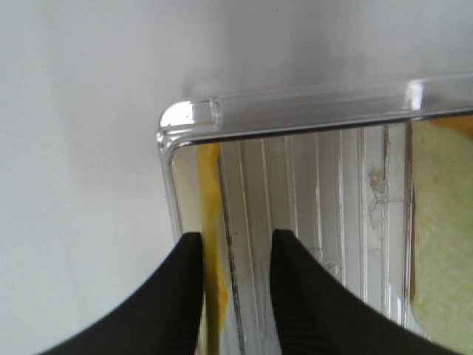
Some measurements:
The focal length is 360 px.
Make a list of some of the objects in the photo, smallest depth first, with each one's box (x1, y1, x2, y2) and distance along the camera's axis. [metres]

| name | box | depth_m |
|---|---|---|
| yellow sponge | [412, 117, 473, 354] | 0.147 |
| clear plastic container | [157, 73, 473, 355] | 0.175 |

